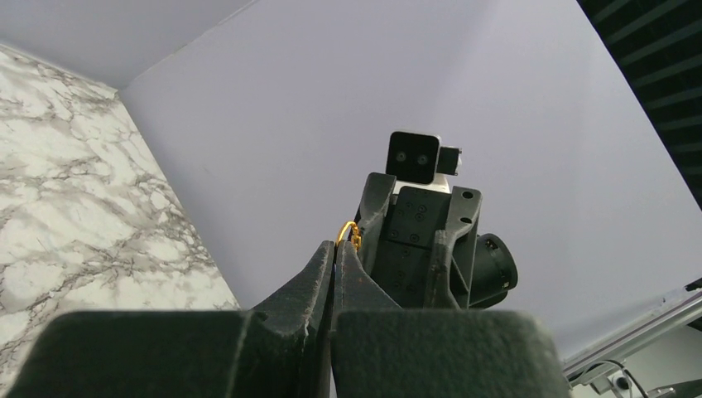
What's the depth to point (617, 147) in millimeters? 735 mm
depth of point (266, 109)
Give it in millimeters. 798 mm
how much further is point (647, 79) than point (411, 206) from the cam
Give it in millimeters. 1765 mm
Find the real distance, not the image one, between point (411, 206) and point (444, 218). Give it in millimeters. 26 mm
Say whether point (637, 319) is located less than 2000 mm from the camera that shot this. Yes
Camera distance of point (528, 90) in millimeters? 746 mm
